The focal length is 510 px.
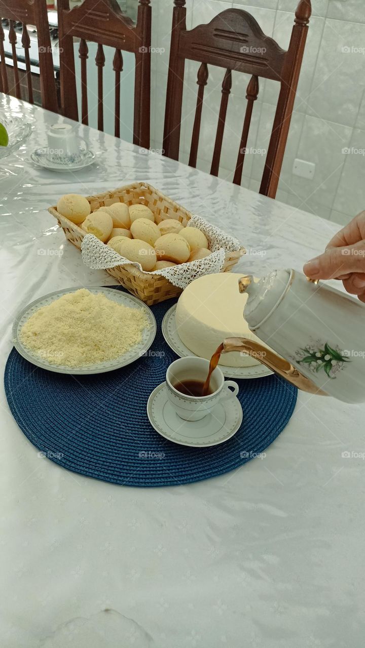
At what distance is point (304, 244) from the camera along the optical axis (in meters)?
1.07

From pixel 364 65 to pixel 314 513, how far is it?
183cm

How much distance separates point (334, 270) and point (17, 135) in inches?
38.4

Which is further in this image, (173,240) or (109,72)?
(109,72)

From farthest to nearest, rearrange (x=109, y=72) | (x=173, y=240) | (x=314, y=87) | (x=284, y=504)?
(x=109, y=72) → (x=314, y=87) → (x=173, y=240) → (x=284, y=504)

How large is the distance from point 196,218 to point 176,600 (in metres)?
0.67

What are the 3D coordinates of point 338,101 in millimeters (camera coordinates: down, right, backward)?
(-878, 614, -1995)

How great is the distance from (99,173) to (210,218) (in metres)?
0.34

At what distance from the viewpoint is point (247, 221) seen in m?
1.13

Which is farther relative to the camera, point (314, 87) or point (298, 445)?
point (314, 87)

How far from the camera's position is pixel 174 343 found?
76 cm

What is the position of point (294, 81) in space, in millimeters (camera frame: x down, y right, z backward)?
(-590, 273, -1229)

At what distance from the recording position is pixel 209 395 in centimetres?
61

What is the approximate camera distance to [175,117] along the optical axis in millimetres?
1522

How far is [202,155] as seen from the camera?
8.68 ft

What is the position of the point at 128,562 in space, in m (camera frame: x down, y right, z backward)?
(0.24, -0.05, -0.50)

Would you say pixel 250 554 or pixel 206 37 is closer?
pixel 250 554

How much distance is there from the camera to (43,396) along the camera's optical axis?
0.67m

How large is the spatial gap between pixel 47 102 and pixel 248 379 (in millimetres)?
1424

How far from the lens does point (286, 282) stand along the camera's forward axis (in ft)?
1.73

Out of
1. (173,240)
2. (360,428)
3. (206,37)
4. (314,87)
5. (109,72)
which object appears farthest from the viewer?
(109,72)

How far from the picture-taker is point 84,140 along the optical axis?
1.41 m

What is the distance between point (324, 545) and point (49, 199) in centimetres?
93
